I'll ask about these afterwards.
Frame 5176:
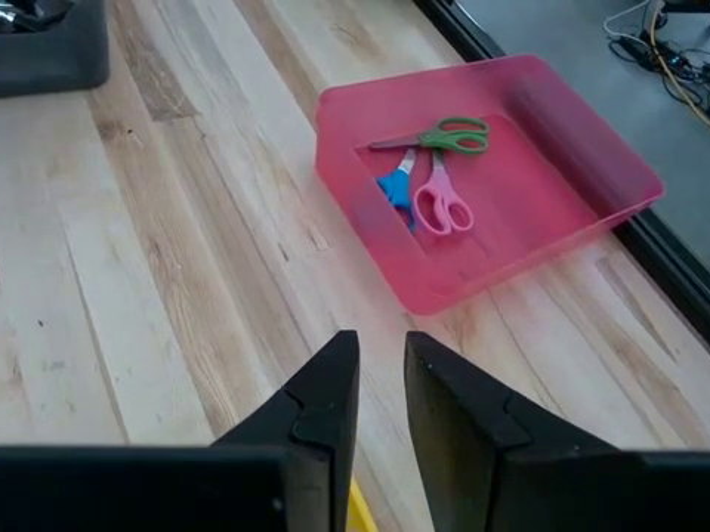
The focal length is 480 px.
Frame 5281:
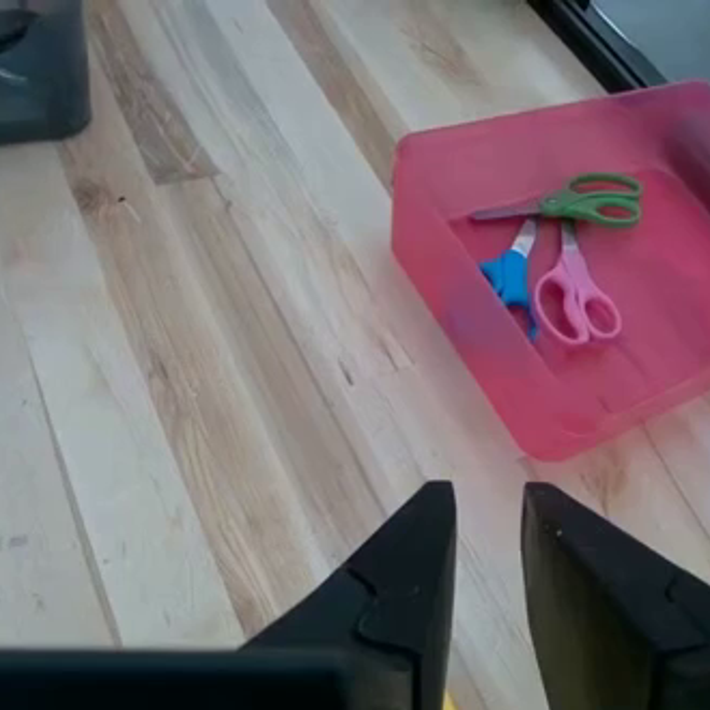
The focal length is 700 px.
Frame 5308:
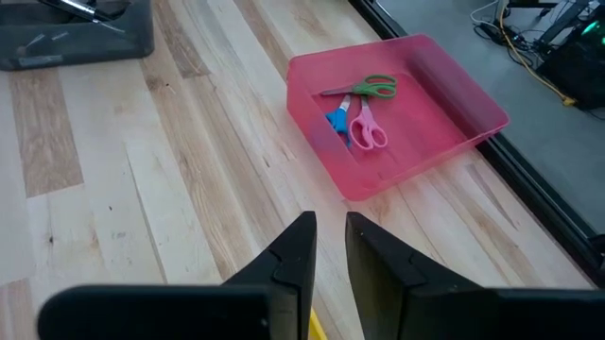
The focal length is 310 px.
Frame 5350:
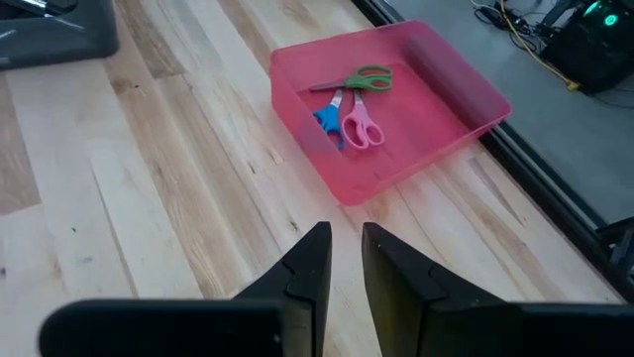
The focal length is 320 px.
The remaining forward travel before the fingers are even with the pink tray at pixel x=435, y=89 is 0.399 m.
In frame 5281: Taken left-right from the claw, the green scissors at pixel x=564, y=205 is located 0.080 m to the right.
